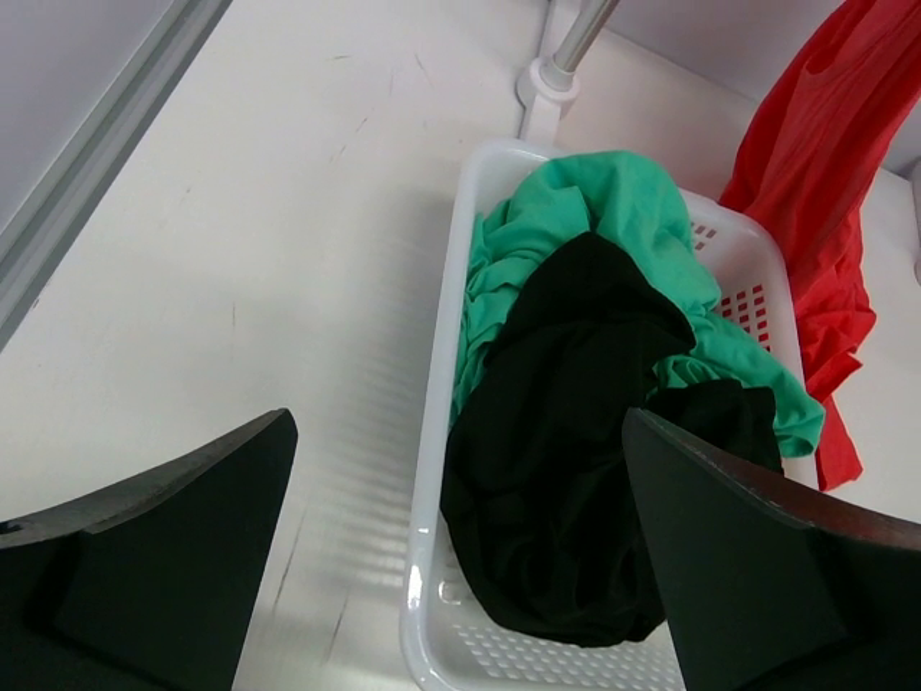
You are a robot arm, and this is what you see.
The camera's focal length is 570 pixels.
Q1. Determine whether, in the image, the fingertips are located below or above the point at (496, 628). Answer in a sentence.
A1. In the image, the fingertips are above the point at (496, 628).

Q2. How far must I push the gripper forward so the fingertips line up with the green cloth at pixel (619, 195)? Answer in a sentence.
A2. Counting only the direction the gripper points, the green cloth at pixel (619, 195) is ahead of the jaw tips by 23.3 cm.

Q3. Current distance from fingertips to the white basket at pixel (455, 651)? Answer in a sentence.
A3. The white basket at pixel (455, 651) lies roughly 20.4 cm from the fingertips.

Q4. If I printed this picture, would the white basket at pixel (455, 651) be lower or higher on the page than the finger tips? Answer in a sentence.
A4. The white basket at pixel (455, 651) is lower in the picture.

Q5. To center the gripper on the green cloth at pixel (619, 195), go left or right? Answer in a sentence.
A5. In this image, the green cloth at pixel (619, 195) sits on the gripper's right.

